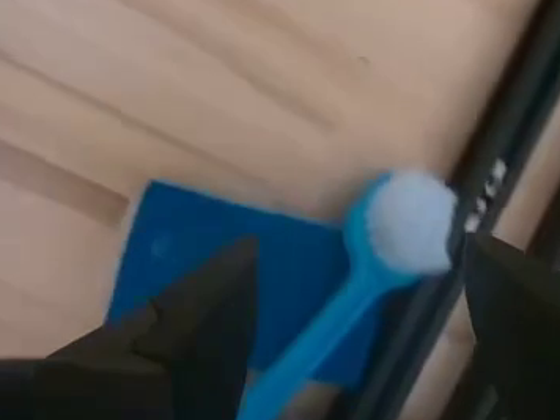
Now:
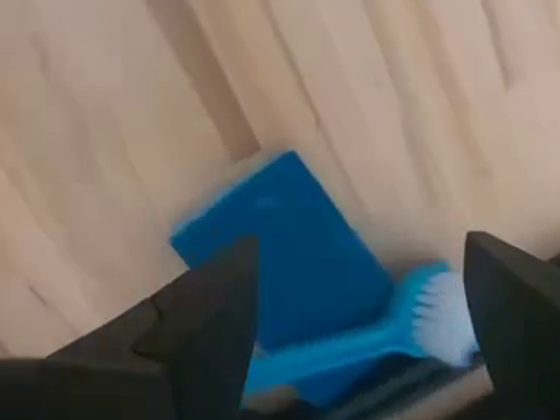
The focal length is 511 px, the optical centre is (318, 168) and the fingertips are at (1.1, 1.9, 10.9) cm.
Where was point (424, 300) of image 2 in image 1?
[374, 224]
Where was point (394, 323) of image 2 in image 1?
[360, 266]
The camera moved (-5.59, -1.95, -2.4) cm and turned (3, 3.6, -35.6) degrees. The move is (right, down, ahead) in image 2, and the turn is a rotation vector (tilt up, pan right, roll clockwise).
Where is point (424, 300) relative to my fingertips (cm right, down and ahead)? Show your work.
Match in image 1: (374, 224)
Lens distortion: small
Corrected for the turn = (374, 224) rotated by (-3, -3.6, 35.6) degrees = (293, 262)
Shift in x = 293 − 424 = -131 px
Pixels from centre = 293 − 318 = -25 px
Depth = (focal length × move right − pixels from centre × move ahead) / shift = (511 × (-5.59) − (-25) × (-2.4)) / (-131) = (-2856.49 − 60) / (-131) = -2916.49 / (-131) = 22.3 cm
Right of the camera = (x − centre x) × depth / focal length = (424 − 318) × 22.3 / 511 = 4.6 cm
Down from the camera = (y − centre y) × depth / focal length = (300 − 168) × 22.3 / 511 = 5.8 cm
Offset = (right, down, depth) − fingertips = (4.6, 5.8, 22.3) − (1.1, 1.9, 10.9) = (3.5, 3.9, 11.4) cm
Between the fingers? no
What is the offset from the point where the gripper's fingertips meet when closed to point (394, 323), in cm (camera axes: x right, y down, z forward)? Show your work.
Match in image 1: (360, 266)
Lens distortion: small
Corrected for the turn = (360, 266) rotated by (-3, -3.6, 35.6) degrees = (256, 289)
Shift in x = 256 − 394 = -138 px
Pixels from centre = 256 − 318 = -62 px
Depth = (focal length × move right − pixels from centre × move ahead) / shift = (511 × (-5.59) − (-62) × (-2.4)) / (-138) = (-2856.49 − 148.8) / (-138) = -3005.29 / (-138) = 21.8 cm
Right of the camera = (x − centre x) × depth / focal length = (394 − 318) × 21.8 / 511 = 3.2 cm
Down from the camera = (y − centre y) × depth / focal length = (323 − 168) × 21.8 / 511 = 6.6 cm
Offset = (right, down, depth) − fingertips = (3.2, 6.6, 21.8) − (1.1, 1.9, 10.9) = (2.1, 4.7, 10.9) cm
Between the fingers? no
